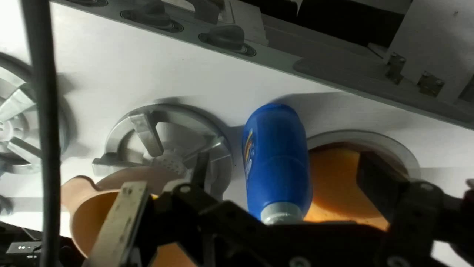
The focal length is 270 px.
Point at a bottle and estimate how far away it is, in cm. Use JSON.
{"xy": [276, 148], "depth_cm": 19.2}
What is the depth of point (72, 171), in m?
0.296
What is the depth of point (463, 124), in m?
0.251
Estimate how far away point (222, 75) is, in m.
0.229
